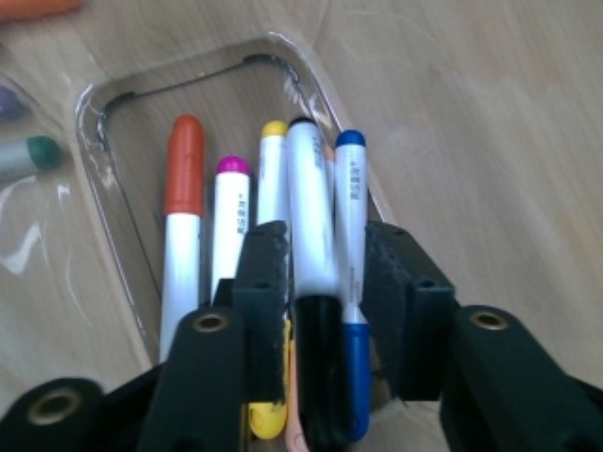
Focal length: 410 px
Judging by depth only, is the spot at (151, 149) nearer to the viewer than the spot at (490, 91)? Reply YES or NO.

YES

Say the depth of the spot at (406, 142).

~21.6cm

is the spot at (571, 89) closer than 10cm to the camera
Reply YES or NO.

NO

